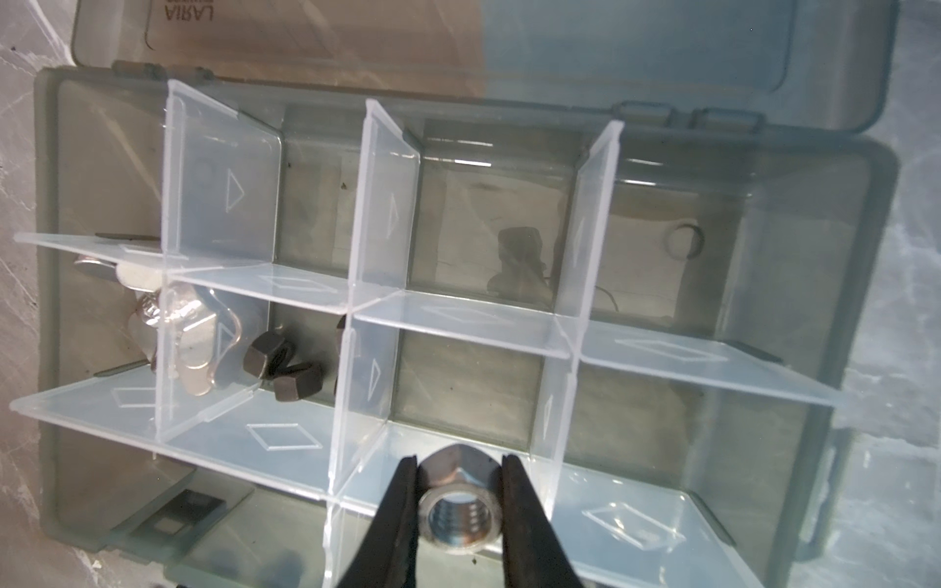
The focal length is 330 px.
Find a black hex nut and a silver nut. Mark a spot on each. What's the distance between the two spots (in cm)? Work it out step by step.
Black hex nut: at (269, 352), depth: about 15.7 cm
Silver nut: at (458, 474), depth: about 7.8 cm
Offset across the image: about 9.1 cm
Depth offset = 15.7 - 7.8 = 7.9 cm
Total distance = sqrt(offset across the image^2 + depth offset^2) = sqrt(9.1^2 + 7.9^2) = 12.1 cm
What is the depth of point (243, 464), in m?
0.123
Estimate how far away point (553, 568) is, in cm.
5.8
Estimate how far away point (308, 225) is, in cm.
16.8
